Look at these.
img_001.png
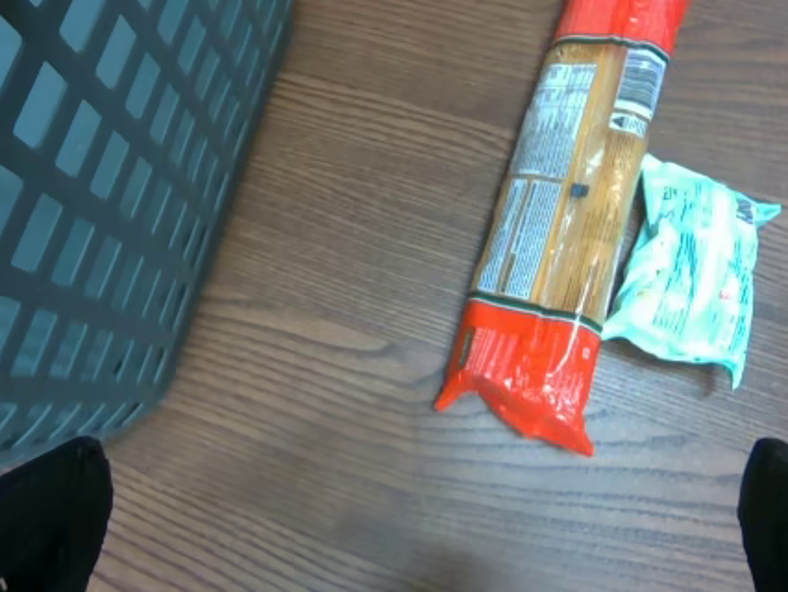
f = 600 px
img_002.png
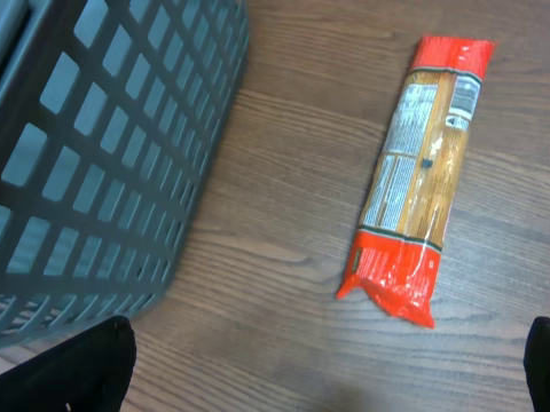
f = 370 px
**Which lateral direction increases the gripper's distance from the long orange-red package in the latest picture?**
Left

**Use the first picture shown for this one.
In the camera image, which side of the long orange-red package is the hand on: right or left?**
Left

